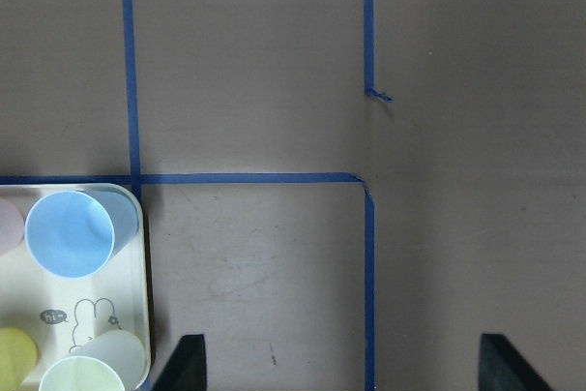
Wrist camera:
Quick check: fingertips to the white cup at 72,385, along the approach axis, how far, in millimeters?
About 252 millimeters
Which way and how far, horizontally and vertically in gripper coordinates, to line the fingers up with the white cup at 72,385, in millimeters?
Left: 246 millimeters and down: 169 millimeters
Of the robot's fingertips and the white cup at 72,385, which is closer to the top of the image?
The robot's fingertips
